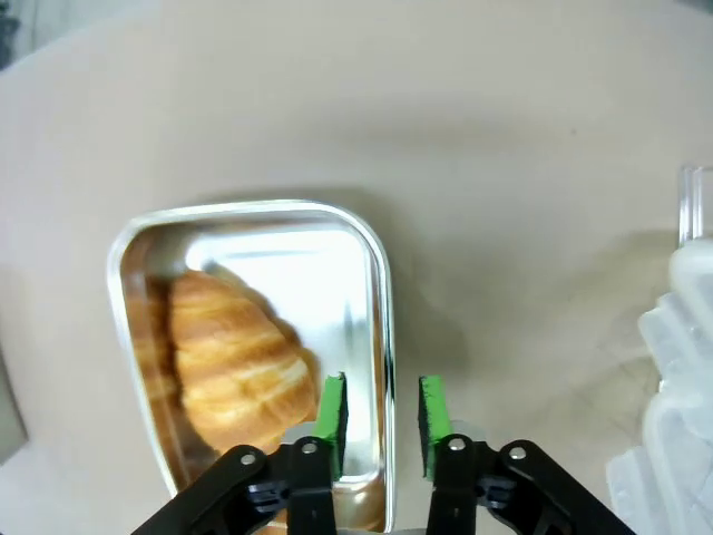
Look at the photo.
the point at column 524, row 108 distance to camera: 181 millimeters
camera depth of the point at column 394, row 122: 191 millimeters
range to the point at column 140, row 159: 211 millimeters
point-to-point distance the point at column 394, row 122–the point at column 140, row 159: 149 millimeters
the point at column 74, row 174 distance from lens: 219 millimeters
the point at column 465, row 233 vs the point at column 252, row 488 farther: the point at column 465, row 233
